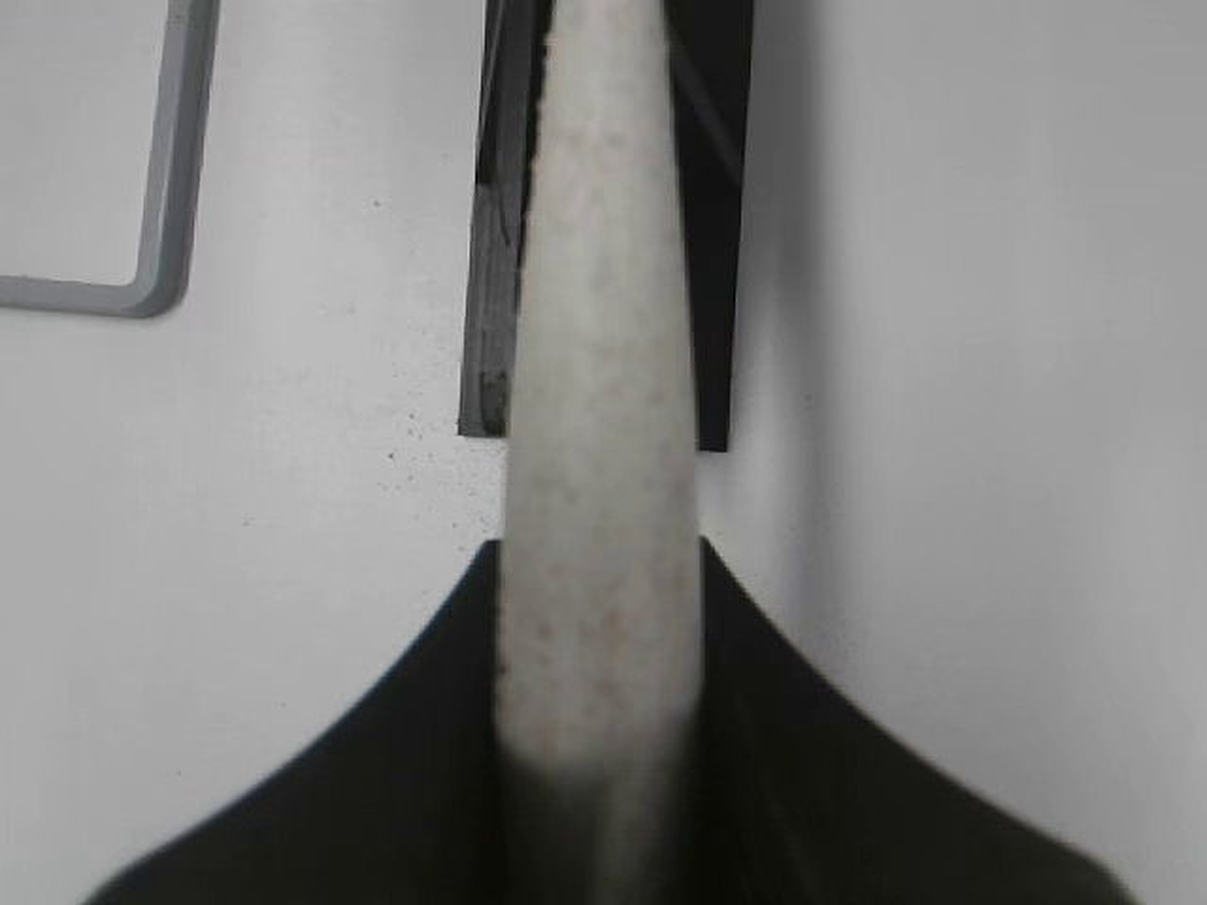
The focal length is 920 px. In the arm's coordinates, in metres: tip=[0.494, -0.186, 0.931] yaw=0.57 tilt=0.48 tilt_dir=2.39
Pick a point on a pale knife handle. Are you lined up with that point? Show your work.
Pale knife handle: pixel (593, 564)
Spot straight below the gripper: (598, 611)
Gap right in the picture ≈ 0.005 m
Gap up in the picture ≈ 0.011 m
Picture right, in the arm's axes = (cos(yaw), sin(yaw)) = (cos(0.57), sin(0.57)) = (0.842, 0.540)
Picture up, in the arm's axes = (-sin(yaw), cos(yaw)) = (-0.540, 0.842)
Move = gap right × picture right + gap up × picture up = 0.005 × (0.842, 0.540) + 0.011 × (-0.540, 0.842) = (-0.002, 0.012) m
New position = tip + move = (0.494, -0.186) + (-0.002, 0.012) = (0.492, -0.174) m
Length of the move = √((-0.002)² + 0.012²) = 0.012 m
Lined up (within 0.02 m)? 0.012 < 0.02, so yes
